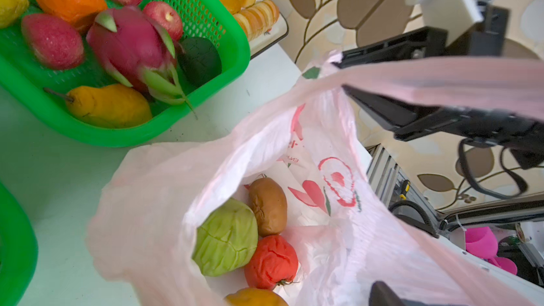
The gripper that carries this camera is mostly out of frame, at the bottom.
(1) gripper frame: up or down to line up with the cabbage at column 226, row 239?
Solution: Move down.
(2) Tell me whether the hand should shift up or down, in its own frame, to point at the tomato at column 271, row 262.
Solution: It's down.
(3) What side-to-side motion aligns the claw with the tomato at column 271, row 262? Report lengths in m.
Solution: Roughly 0.018 meters left.
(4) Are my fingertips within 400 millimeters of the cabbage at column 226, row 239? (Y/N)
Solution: Y
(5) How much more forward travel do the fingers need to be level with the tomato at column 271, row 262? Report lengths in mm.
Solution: The tomato at column 271, row 262 is 133 millimeters ahead.
